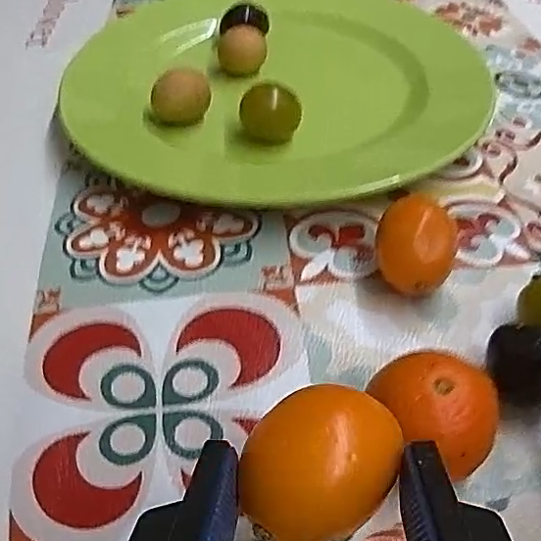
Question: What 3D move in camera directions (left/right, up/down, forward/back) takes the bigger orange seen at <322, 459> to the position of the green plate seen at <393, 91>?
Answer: Right: 1.5 in, up: 5.5 in, forward: 7.4 in.

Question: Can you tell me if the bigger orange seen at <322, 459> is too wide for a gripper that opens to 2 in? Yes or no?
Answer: No.

